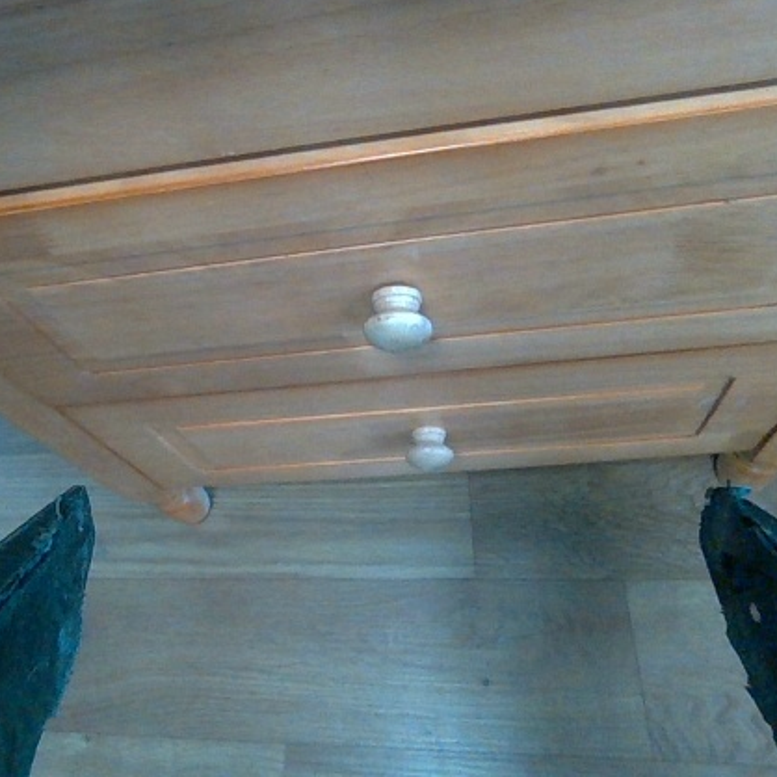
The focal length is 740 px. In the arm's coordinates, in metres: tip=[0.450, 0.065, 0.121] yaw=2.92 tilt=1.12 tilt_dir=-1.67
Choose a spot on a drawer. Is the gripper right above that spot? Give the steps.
Drawer: at (562, 277)
Where the gripper would land: (504, 756)
Gap right in the image ≈ 0.047 m
Gap up in the image ≈ 0.125 m
Image right, in the arm's axes = (cos(yaw), sin(yaw)) = (cos(2.92), sin(2.92)) = (-0.976, 0.220)
Image up, in the arm's axes = (-sin(yaw), cos(yaw)) = (-0.220, -0.976)
Move = gap right * image right + gap up * image up = 0.047 * (-0.976, 0.220) + 0.125 * (-0.220, -0.976) = (-0.073, -0.112) m
Goal = tip + move = (0.450, 0.065) + (-0.073, -0.112) = (0.377, -0.047) m
Length of the move = sqrt((-0.073)^2 + (-0.112)^2) = 0.134 m
Lined up (within 0.02 m)? 0.134 >= 0.02, so no
